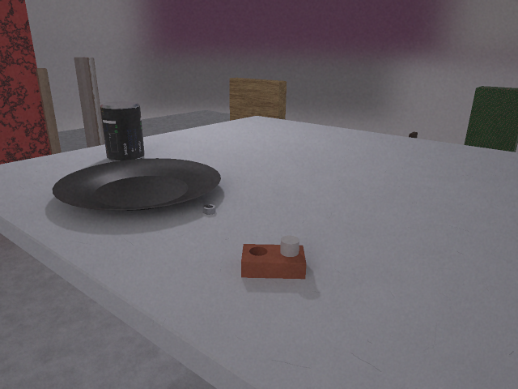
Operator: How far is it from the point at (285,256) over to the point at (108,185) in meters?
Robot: 0.36 m.
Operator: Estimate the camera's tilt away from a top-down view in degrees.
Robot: 69 deg.
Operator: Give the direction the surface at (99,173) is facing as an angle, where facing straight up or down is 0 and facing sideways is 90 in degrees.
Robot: 20 deg.
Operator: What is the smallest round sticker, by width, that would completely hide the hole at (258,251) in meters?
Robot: 0.02 m.
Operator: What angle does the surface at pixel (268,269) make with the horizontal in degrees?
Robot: 90 deg.
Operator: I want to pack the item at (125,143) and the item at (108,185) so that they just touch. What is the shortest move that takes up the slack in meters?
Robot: 0.06 m.
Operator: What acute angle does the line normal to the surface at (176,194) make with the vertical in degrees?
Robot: 3 deg.
